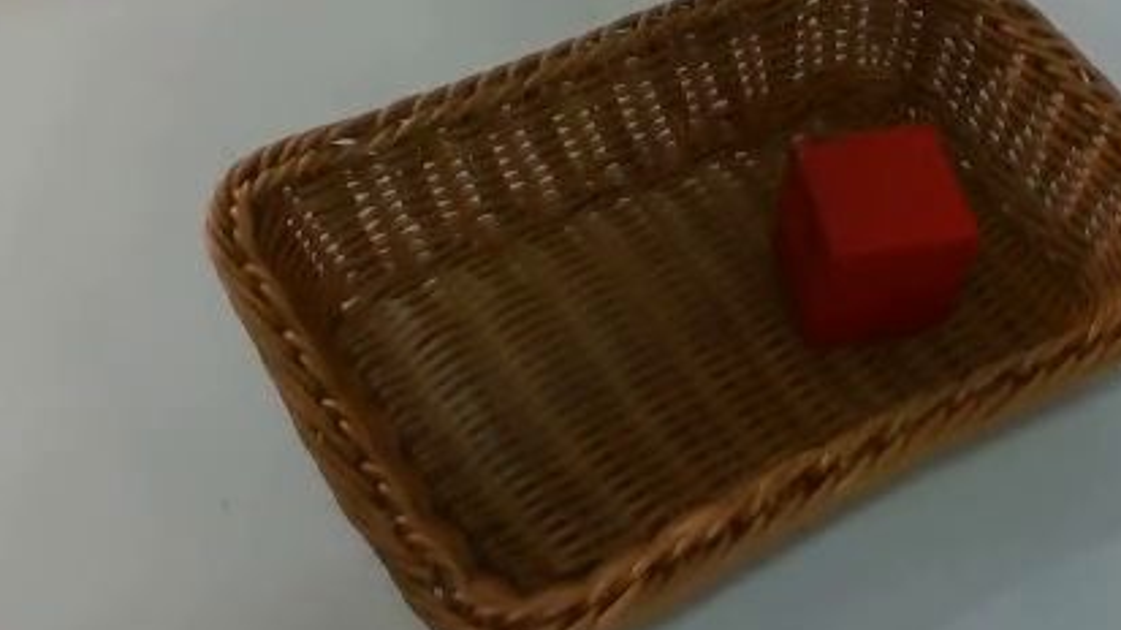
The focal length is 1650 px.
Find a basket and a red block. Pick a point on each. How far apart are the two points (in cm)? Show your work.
Basket: at (500, 283), depth ≈ 55.7 cm
Red block: at (875, 218), depth ≈ 51.7 cm
Gap across the image ≈ 12.3 cm
Depth gap = 55.7 - 51.7 = 4.0 cm
Distance = √(gap across the image² + depth gap²) = √(12.3² + 4.0²) = 12.9 cm
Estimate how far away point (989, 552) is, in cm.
53.1
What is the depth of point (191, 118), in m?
0.603
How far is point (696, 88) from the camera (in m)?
0.583
